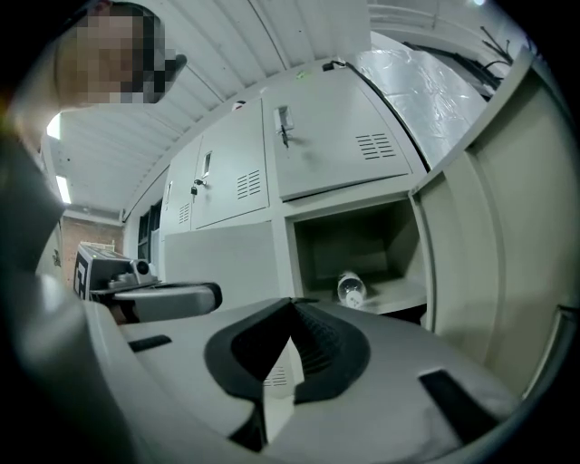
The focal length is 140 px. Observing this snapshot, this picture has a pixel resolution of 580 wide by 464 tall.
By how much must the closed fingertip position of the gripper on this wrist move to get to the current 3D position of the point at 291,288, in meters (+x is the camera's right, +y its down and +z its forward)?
(0.008, 0.058, 0.138)

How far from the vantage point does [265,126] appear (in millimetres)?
326

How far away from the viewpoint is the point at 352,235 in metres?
0.597

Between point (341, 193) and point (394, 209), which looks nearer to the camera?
point (341, 193)

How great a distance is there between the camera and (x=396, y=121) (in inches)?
8.20

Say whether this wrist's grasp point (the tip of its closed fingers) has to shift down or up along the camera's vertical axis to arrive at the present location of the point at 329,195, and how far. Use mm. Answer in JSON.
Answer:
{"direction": "up", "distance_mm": 116}

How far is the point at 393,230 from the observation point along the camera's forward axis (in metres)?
0.404

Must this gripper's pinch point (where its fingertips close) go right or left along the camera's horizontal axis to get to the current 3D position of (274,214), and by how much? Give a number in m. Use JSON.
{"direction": "left", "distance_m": 0.027}

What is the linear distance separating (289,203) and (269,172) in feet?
0.311

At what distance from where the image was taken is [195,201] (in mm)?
387

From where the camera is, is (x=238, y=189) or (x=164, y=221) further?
(x=164, y=221)

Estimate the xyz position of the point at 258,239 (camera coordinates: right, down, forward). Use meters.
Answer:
(-0.064, 0.020, 0.270)

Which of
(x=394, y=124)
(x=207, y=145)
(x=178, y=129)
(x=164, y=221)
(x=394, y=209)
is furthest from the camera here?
(x=178, y=129)

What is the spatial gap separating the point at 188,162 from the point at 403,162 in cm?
69.3

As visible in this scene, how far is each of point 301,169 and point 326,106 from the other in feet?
0.639

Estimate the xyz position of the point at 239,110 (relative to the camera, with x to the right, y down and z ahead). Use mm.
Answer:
(-187, -438, 390)

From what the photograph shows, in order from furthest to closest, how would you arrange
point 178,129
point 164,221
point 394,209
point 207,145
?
1. point 178,129
2. point 164,221
3. point 207,145
4. point 394,209

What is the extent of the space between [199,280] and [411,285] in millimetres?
517

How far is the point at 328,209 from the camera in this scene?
0.250m

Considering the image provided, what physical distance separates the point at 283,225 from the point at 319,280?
1.426 ft

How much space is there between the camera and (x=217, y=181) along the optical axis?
0.358 metres

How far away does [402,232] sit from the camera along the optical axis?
1.105ft

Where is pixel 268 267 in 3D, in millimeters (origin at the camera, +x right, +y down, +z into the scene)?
(-43, 75, 261)

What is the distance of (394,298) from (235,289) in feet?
1.117

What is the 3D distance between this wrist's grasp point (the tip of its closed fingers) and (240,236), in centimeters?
19.1

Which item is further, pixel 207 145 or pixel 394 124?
pixel 207 145

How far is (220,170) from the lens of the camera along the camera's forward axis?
0.361 metres
